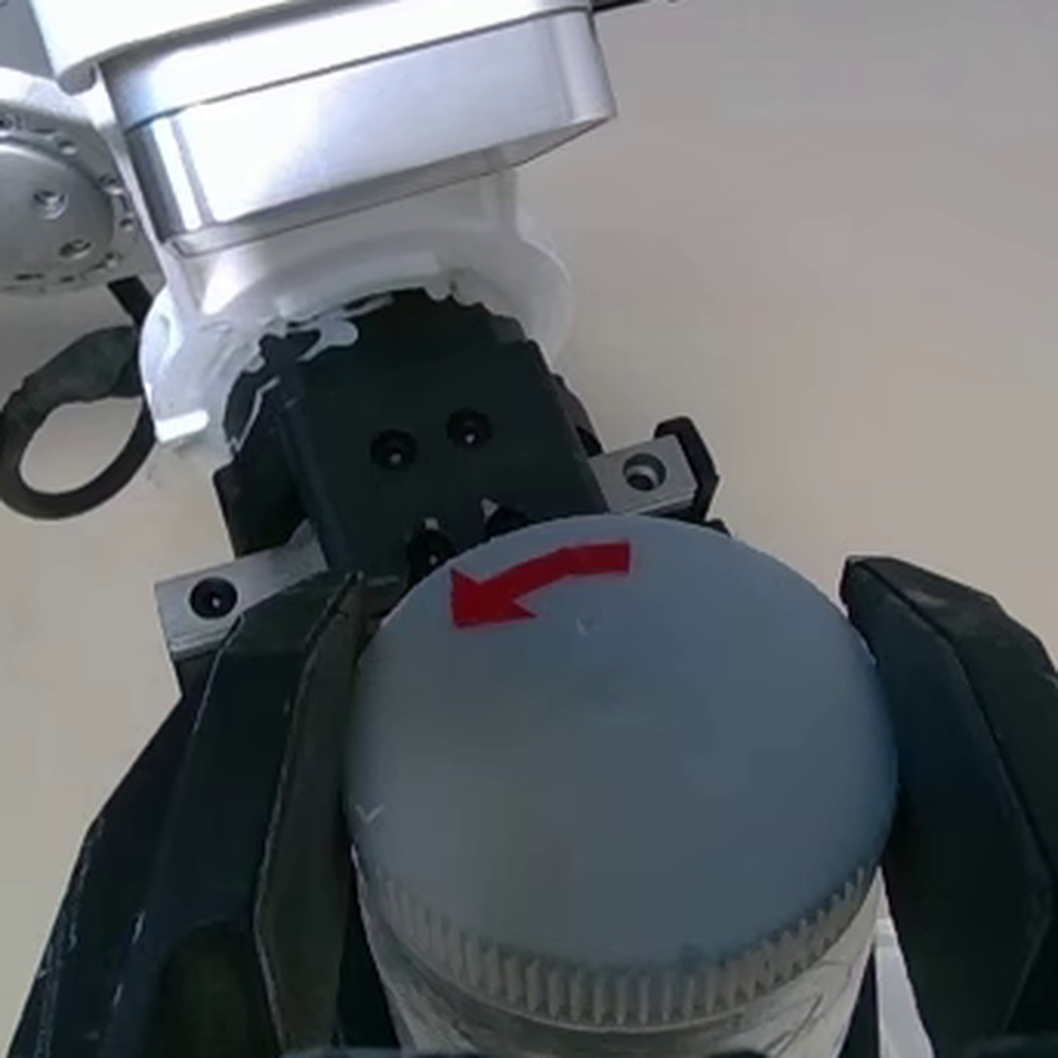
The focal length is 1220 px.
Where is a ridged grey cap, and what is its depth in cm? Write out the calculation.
Position in the image: (621, 769)
Edge pixels: (350, 814), (892, 814)
Apparent size = 892 - 350 = 542 px
Actual size ~ 4.5 cm
Depth = focal length * actual size / apparent size = 1220 * 4.5 / 542 = 10.1 cm
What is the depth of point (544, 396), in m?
0.17
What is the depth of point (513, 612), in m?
0.11
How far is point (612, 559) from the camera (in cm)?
11.6
